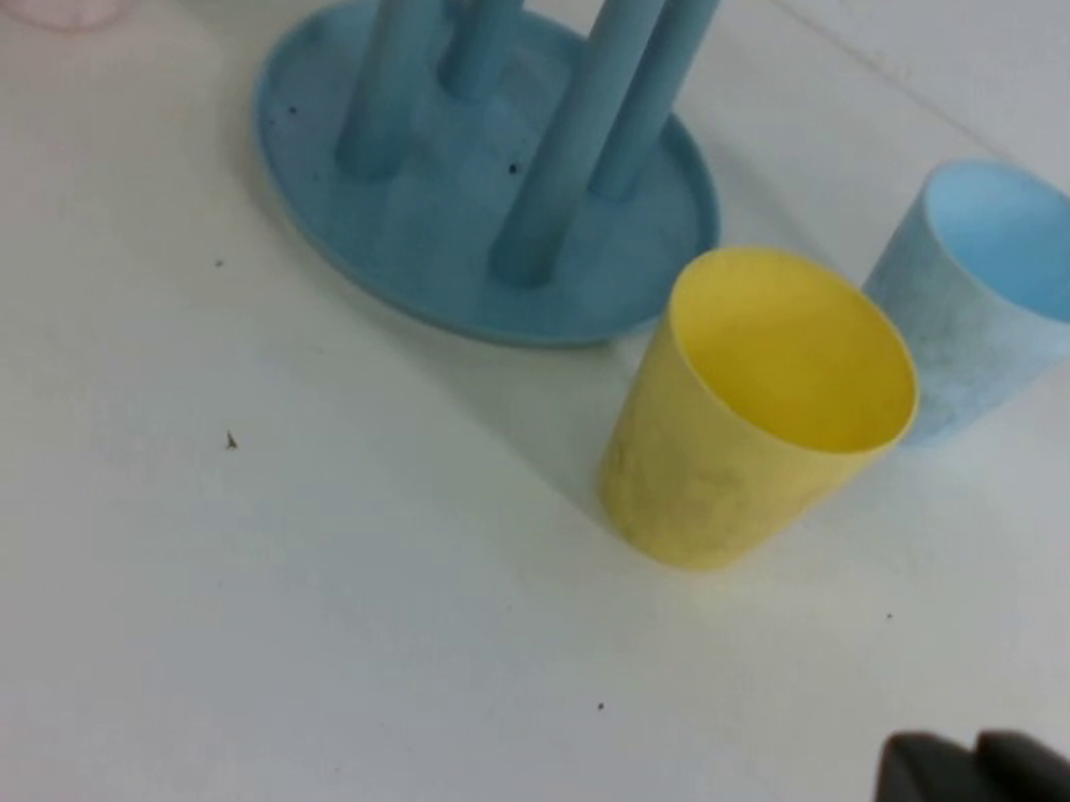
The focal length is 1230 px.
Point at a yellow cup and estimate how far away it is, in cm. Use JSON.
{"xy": [776, 384], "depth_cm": 40.1}
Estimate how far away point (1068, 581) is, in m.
0.46
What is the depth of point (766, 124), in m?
0.57
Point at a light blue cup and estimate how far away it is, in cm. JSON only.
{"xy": [1001, 254], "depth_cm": 45.3}
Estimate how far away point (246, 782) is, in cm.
32.4
